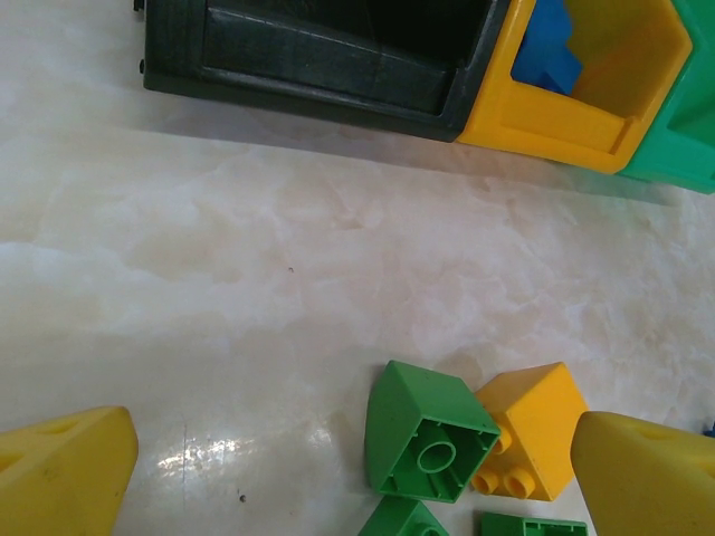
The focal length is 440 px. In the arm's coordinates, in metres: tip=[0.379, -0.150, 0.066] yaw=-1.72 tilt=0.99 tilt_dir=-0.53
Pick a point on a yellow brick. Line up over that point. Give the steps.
Yellow brick: pixel (537, 404)
Going straight down, the gripper lands at: (270, 444)
Offset right in the image ≈ 0.083 m
Offset up in the image ≈ 0.013 m
Image right, in the arm's axes = (cos(yaw), sin(yaw)) = (cos(-1.72), sin(-1.72)) = (-0.149, -0.989)
Image up, in the arm's axes = (-sin(yaw), cos(yaw)) = (0.989, -0.149)
Move = offset right * image right + offset up * image up = 0.083 * (-0.149, -0.989) + 0.013 * (0.989, -0.149) = (0.000, -0.084) m
Goal = tip + move = (0.379, -0.150) + (0.000, -0.084) = (0.379, -0.234) m
Distance to move = sqrt(0.000^2 + (-0.084)^2) = 0.084 m
Lined up before moving (within 0.02 m)? 0.084 >= 0.02, so no
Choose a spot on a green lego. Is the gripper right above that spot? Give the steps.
Green lego: pixel (430, 434)
Going straight down, the gripper lands at: (270, 444)
Offset right in the image ≈ 0.044 m
Offset up in the image ≈ 0.004 m
Image right, in the arm's axes = (cos(yaw), sin(yaw)) = (cos(-1.72), sin(-1.72)) = (-0.149, -0.989)
Image up, in the arm's axes = (-sin(yaw), cos(yaw)) = (0.989, -0.149)
Move = offset right * image right + offset up * image up = 0.044 * (-0.149, -0.989) + 0.004 * (0.989, -0.149) = (-0.003, -0.044) m
Goal = tip + move = (0.379, -0.150) + (-0.003, -0.044) = (0.376, -0.194) m
Distance to move = sqrt((-0.003)^2 + (-0.044)^2) = 0.044 m
Lined up (within 0.02 m)? 0.044 >= 0.02, so no
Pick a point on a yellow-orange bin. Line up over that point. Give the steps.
Yellow-orange bin: pixel (631, 45)
Going straight down, the gripper lands at: (270, 444)
Offset right in the image ≈ 0.155 m
Offset up in the image ≈ 0.198 m
Image right, in the arm's axes = (cos(yaw), sin(yaw)) = (cos(-1.72), sin(-1.72)) = (-0.149, -0.989)
Image up, in the arm's axes = (-sin(yaw), cos(yaw)) = (0.989, -0.149)
Move = offset right * image right + offset up * image up = 0.155 * (-0.149, -0.989) + 0.198 * (0.989, -0.149) = (0.173, -0.183) m
Goal = tip + move = (0.379, -0.150) + (0.173, -0.183) = (0.552, -0.333) m
Distance to move = sqrt(0.173^2 + (-0.183)^2) = 0.252 m
Lined up before moving (within 0.02 m)? 0.252 >= 0.02, so no
